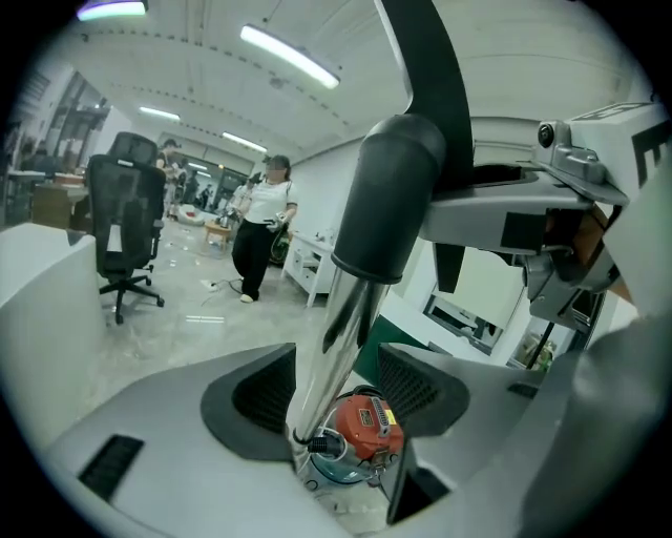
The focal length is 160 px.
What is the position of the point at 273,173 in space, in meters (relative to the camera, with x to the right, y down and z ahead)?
(-0.633, -0.891, 1.352)

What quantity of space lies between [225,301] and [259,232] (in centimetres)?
75.3

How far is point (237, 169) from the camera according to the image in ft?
13.132

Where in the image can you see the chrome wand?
(334, 337)

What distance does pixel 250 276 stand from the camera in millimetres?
1509

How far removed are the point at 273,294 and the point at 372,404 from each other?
1709 mm

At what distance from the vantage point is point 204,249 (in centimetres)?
227.0

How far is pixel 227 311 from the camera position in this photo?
1219 millimetres

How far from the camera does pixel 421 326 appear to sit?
41.17 inches

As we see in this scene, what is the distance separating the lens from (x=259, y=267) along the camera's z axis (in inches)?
59.98

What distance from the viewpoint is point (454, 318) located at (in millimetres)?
1743

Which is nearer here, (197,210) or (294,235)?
(294,235)

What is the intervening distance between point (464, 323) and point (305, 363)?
6.411ft

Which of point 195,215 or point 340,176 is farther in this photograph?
point 195,215

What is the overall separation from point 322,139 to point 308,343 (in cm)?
394.7

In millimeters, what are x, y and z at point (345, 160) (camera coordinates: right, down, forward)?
(133, -1984, 2663)

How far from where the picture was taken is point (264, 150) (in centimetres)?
342.3

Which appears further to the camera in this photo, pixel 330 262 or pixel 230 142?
pixel 230 142
